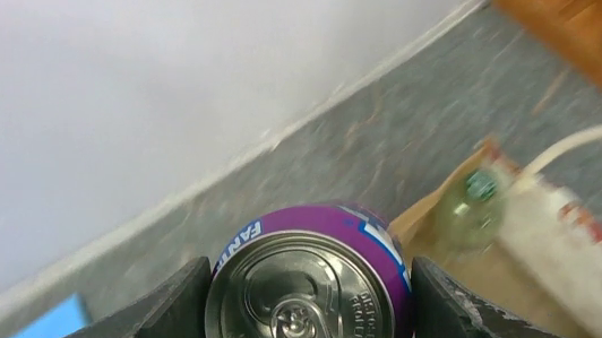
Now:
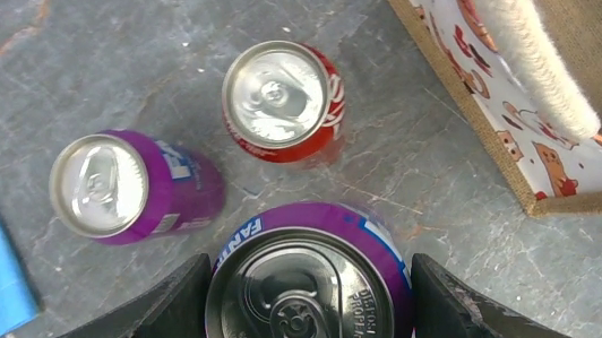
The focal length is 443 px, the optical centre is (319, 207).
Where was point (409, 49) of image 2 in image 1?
hidden
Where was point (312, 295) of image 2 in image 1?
moved
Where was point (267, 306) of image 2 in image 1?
moved
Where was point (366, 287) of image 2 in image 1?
moved
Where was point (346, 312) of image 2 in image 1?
moved
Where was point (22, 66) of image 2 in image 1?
hidden
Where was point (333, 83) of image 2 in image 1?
out of view
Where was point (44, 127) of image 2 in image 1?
out of view
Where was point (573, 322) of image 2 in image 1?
out of view
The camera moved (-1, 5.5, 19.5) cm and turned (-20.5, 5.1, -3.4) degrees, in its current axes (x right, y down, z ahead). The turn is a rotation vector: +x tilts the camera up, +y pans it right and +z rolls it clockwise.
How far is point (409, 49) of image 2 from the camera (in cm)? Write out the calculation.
Same point in image 1: hidden, so can't triangulate
Estimated depth ≈ 32.3 cm
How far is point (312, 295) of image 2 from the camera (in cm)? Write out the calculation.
Same point in image 1: it moved, so can't triangulate
Estimated depth ≈ 11.9 cm
